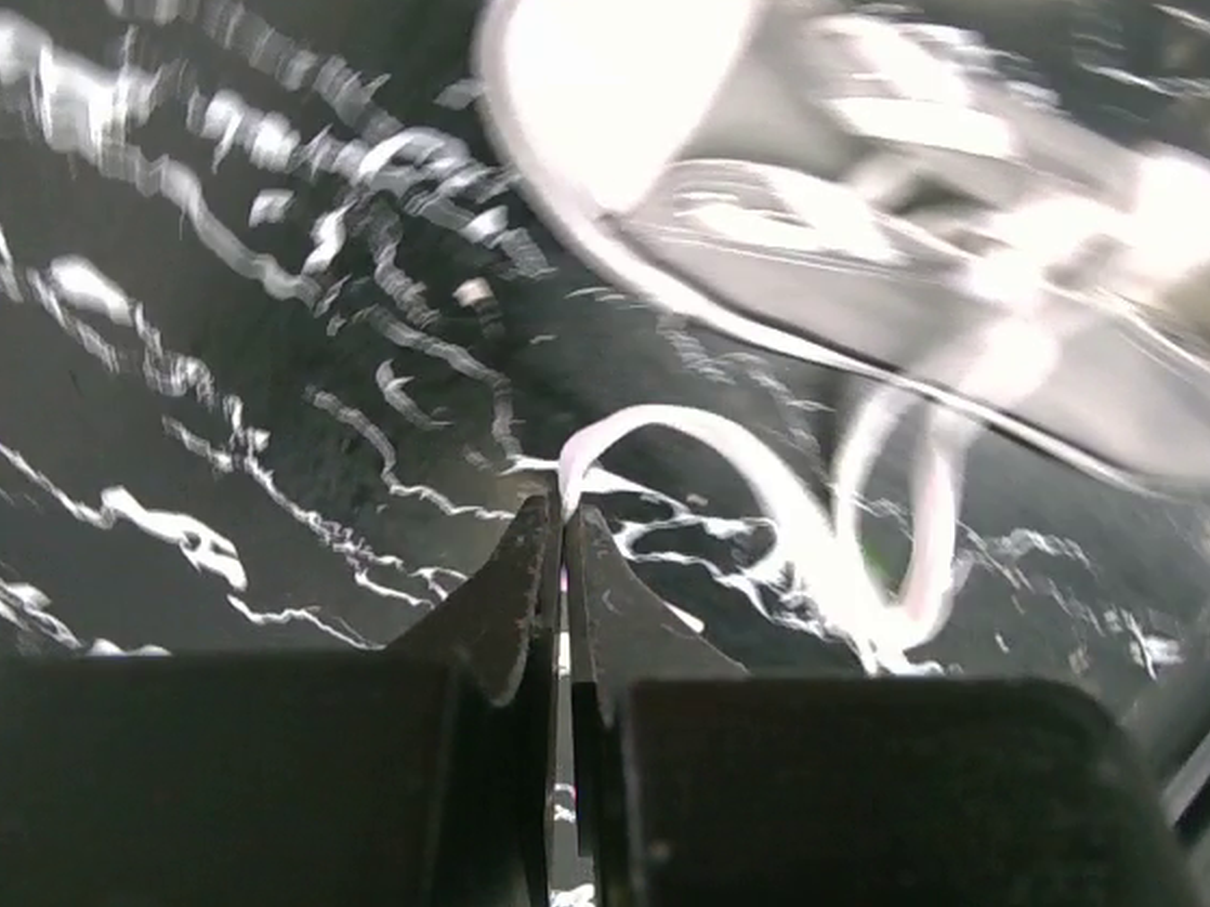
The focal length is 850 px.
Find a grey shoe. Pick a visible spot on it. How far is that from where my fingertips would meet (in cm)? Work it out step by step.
Where the fingertips would meet: at (570, 522), depth: about 14.9 cm
Grey shoe: at (773, 161), depth: about 21.3 cm
Ahead = object depth - fingertip depth = 21.3 - 14.9 = 6.4 cm
Right of the fingertips: about 5.1 cm
Down from the fingertips: about -8.3 cm
Distance = sqrt(ahead^2 + right^2 + down^2) = sqrt(6.4^2 + 5.1^2 + (-8.3)^2) = 11.7 cm
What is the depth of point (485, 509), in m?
0.27
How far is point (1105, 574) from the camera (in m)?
0.27
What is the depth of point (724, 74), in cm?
20.7
